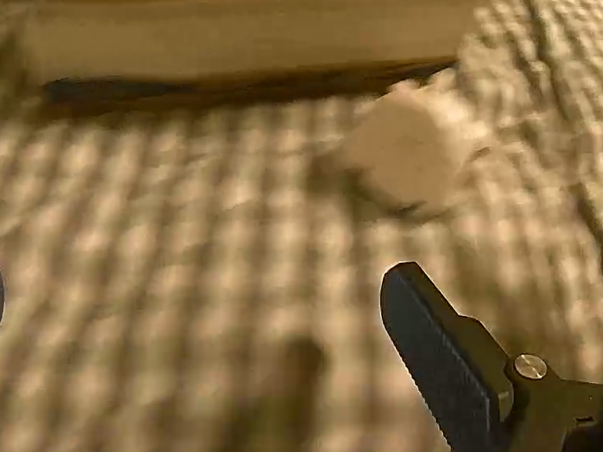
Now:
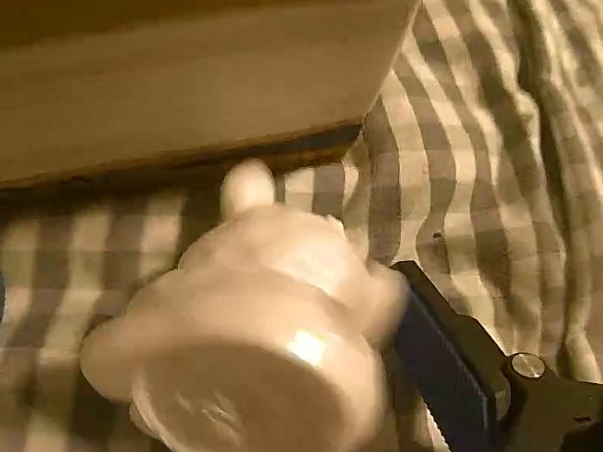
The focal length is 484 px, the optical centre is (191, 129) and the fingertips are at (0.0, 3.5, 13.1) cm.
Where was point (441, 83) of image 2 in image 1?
[490, 55]
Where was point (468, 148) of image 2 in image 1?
[508, 84]
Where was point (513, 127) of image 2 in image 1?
[533, 78]
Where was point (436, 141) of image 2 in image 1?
[491, 77]
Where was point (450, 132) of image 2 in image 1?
[497, 75]
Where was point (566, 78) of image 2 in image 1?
[563, 56]
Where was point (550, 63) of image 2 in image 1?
[552, 47]
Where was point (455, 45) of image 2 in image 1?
[496, 37]
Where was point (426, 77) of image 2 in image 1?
[482, 51]
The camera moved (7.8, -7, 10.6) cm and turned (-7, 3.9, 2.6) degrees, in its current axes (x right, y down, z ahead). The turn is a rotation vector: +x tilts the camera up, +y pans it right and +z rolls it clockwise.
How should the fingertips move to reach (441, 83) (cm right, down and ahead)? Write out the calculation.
Same point in image 1: (490, 55)
Lens distortion: too large to triangulate
Depth ≈ 15.4 cm
Right of the camera ≈ 8.8 cm
Down from the camera ≈ -1.6 cm
Offset = (right, down, depth) - fingertips = (8.8, -1.6, 15.4) - (0.0, 3.5, 13.1) = (8.8, -5.1, 2.3) cm
If I closed now, would that point be between the fingertips? no
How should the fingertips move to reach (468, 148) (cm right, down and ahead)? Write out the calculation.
Same point in image 1: (508, 84)
Lens distortion: too large to triangulate
Depth ≈ 13.7 cm
Right of the camera ≈ 8.9 cm
Down from the camera ≈ 0.6 cm
Offset = (right, down, depth) - fingertips = (8.9, 0.6, 13.7) - (0.0, 3.5, 13.1) = (8.9, -2.9, 0.6) cm
If I closed now, would that point be between the fingertips? no
